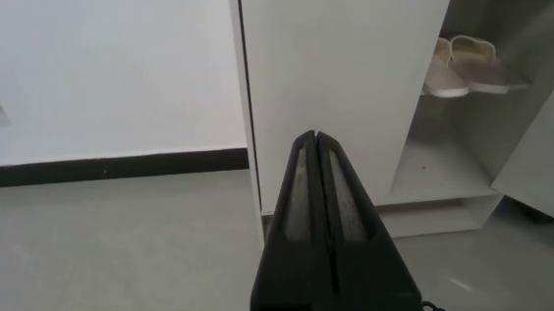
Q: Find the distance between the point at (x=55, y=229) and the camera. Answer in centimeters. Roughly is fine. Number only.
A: 79
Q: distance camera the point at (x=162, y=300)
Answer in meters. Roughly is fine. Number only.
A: 0.67
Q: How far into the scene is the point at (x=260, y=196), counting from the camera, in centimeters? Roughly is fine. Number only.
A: 57
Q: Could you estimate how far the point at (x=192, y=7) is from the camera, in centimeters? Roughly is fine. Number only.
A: 63
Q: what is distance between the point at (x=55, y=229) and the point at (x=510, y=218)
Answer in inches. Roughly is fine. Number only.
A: 44
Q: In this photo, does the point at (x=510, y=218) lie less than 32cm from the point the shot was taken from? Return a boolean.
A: False
